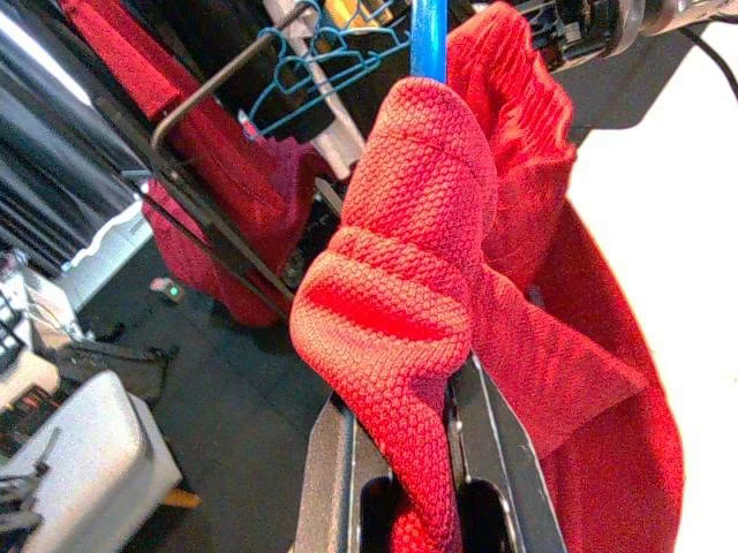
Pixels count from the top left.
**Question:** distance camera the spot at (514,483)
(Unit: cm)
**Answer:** ~6.3 cm

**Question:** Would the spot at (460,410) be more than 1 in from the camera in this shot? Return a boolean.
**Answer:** true

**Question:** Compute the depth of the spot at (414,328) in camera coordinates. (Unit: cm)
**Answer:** ~7.3 cm

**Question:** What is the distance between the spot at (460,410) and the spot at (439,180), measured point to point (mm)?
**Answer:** ~38 mm

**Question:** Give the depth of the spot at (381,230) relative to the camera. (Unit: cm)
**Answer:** ~7.9 cm

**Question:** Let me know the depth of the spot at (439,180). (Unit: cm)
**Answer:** ~8.1 cm

